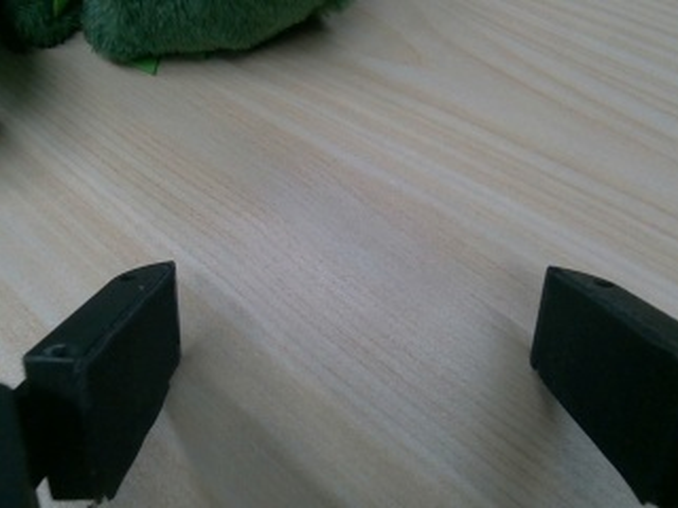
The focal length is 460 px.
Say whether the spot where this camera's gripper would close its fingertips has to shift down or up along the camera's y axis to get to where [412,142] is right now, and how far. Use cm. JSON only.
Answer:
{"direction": "up", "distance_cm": 4.1}

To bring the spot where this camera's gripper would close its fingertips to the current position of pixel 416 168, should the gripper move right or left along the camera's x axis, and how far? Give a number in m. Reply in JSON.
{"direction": "right", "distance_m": 0.020}

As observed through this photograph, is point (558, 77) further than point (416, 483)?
Yes

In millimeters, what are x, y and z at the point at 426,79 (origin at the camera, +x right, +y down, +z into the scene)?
(28, -56, 149)

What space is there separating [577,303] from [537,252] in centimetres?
4.3

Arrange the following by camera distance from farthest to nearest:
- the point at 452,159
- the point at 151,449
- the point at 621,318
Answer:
the point at 452,159 → the point at 151,449 → the point at 621,318

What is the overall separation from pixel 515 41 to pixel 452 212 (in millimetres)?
76

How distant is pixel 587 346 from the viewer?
7.7cm

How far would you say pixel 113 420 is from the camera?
6.5 centimetres

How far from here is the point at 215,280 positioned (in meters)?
0.112

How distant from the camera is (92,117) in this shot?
135mm

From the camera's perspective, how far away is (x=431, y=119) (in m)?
0.140

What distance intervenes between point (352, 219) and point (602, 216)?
2.63 inches

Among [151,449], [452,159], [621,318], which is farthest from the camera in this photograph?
[452,159]

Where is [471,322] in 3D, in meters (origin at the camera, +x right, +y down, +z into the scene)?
(0.031, 0.016, 0.111)

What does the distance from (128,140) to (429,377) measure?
0.348 ft

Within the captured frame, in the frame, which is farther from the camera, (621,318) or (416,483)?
(416,483)

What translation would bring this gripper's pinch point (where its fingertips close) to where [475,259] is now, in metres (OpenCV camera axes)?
(0.033, -0.007, 0.006)

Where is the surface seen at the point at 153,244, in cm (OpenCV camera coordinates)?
(-4.8, -0.2, 11.6)

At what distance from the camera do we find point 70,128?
0.133 metres

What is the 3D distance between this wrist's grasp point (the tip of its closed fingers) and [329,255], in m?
0.010

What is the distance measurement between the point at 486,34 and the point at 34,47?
0.154 meters

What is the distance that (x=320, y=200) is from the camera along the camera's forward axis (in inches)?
4.91

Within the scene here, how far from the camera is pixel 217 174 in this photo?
127 millimetres

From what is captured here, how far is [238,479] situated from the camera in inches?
3.61

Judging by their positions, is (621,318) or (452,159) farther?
(452,159)

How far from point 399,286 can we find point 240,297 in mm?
39
